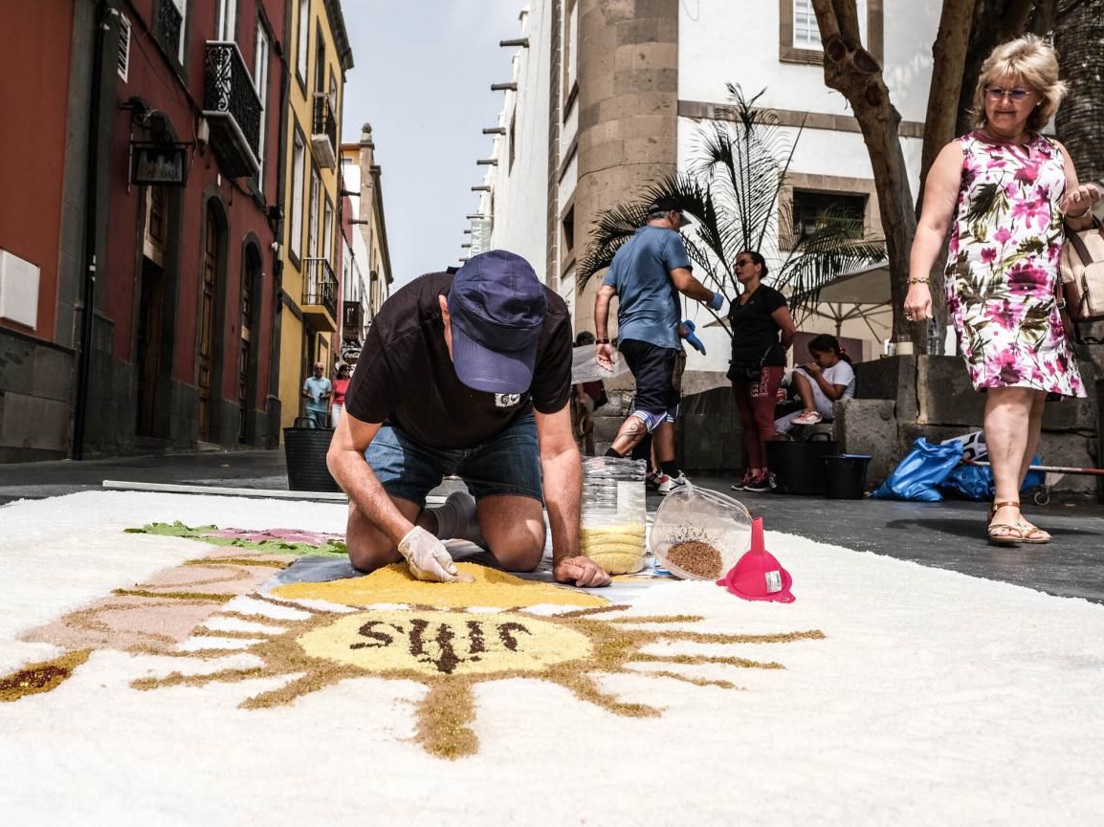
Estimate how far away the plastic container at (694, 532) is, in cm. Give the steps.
Edges: (650, 533), (751, 533)
True size ≈ 29.2 cm
Size in pixels = 751 - 650 = 101 px
Focal length ≈ 990 px
Distance from the camera = focal length × true size / size in pixels = 990 × 29.2 / 101 = 286.2 cm
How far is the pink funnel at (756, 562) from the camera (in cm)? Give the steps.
Edges: (756, 517), (756, 600)
True size ≈ 20.4 cm
Size in pixels = 600 - 517 = 83 px
Distance from the camera = focal length × true size / size in pixels = 990 × 20.4 / 83 = 243.3 cm
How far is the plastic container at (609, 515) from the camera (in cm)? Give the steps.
Edges: (614, 457), (613, 575)
True size ≈ 34.3 cm
Size in pixels = √((614 - 613)² + (575 - 457)²) = 118 px
Distance from the camera = focal length × true size / size in pixels = 990 × 34.3 / 118 = 287.8 cm
